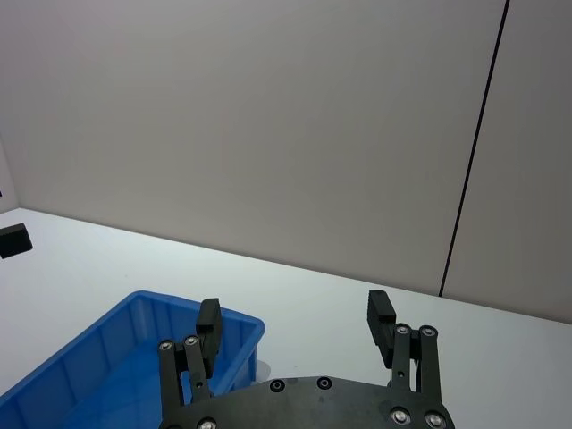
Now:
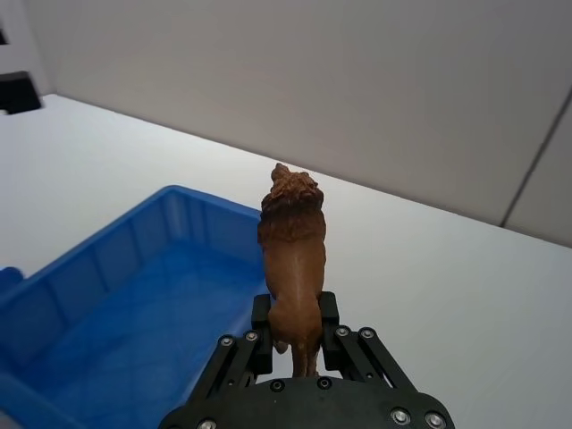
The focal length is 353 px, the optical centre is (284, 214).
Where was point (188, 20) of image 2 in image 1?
[150, 141]
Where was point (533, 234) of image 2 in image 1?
[465, 301]
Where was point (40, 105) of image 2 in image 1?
[31, 247]
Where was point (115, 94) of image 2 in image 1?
[82, 204]
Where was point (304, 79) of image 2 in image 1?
[254, 184]
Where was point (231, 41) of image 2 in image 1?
[189, 156]
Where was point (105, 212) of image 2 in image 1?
[72, 321]
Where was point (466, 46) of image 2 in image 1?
[379, 154]
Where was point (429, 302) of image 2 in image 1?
[381, 376]
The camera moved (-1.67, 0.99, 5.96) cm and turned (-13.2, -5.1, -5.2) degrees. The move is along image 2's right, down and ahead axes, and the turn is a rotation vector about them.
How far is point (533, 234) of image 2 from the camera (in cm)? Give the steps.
In image 1: (465, 301)
Lens distortion: small
With the camera's turn undone = (465, 301) rotated by (13.2, 5.1, 5.2) degrees = (494, 238)
Shift in x = 494 − 533 = -39 px
Pixels from centre = 494 − 284 = 210 px
Depth = (focal length × move right − pixels from centre × move ahead) ÷ shift = (353 × (-1.67) − 210 × 5.96) ÷ (-39) = (-589.51 − 1251.6) ÷ (-39) = -1841.11 ÷ (-39) = 47.2 cm
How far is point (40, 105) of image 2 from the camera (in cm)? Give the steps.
In image 1: (31, 247)
Lens distortion: small
With the camera's turn undone = (31, 247) rotated by (13.2, 5.1, 5.2) degrees = (75, 145)
Shift in y = 145 − 105 = 40 px
Pixels from centre = 145 − 214 = -69 px
Depth = (focal length × move down − pixels from centre × move ahead) ÷ shift = (353 × 0.99 − (-69) × 5.96) ÷ 40 = (349.47 − (-411.24)) ÷ 40 = 760.71 ÷ 40 = 19.0 cm
